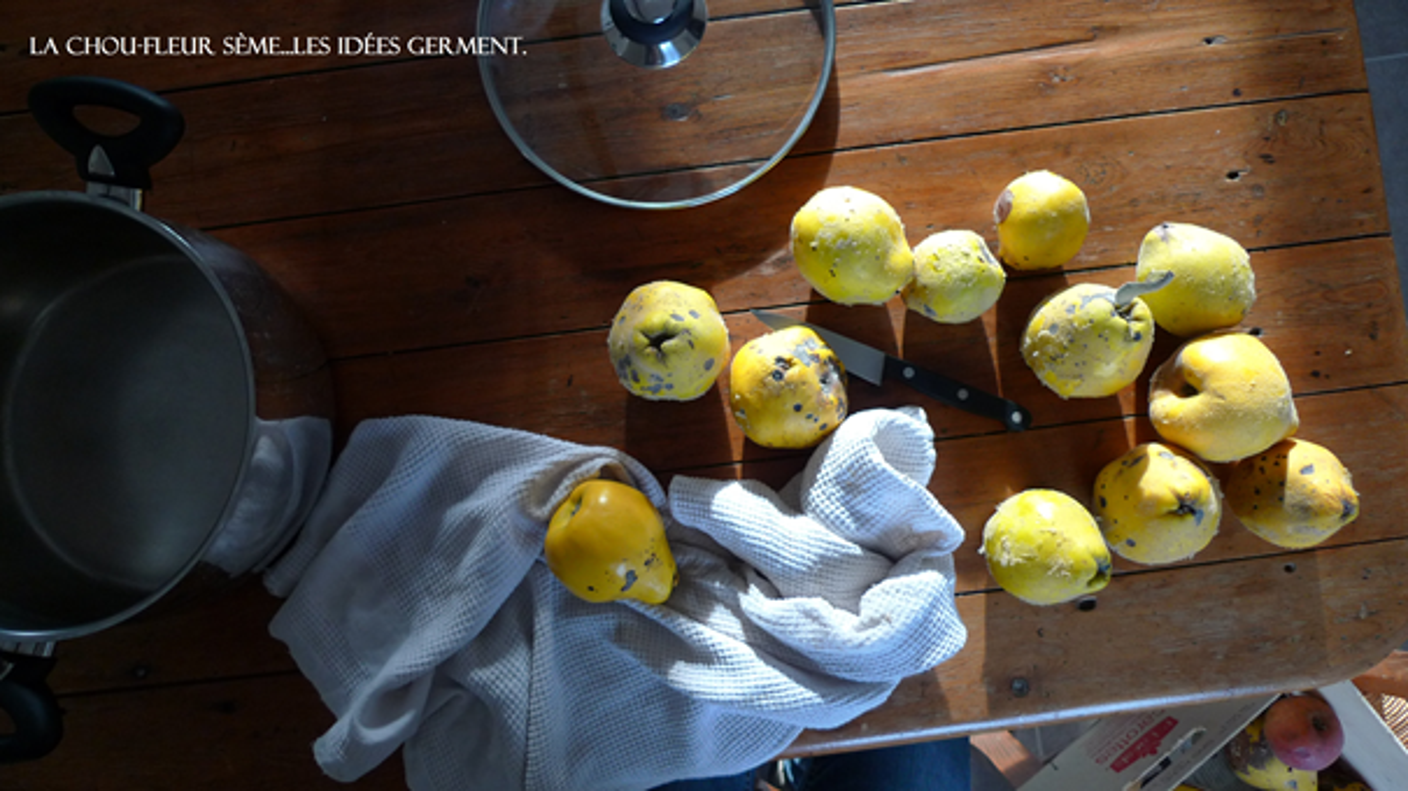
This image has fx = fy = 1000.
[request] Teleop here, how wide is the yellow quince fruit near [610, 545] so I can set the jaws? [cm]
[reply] 7.2 cm.
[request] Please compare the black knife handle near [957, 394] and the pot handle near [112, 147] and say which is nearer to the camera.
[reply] The pot handle.
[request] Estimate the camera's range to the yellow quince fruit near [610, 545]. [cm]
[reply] 60.3 cm.
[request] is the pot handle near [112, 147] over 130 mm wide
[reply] No.
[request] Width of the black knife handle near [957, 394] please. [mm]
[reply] 17 mm.
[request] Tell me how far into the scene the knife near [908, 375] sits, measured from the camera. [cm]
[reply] 67.6 cm.
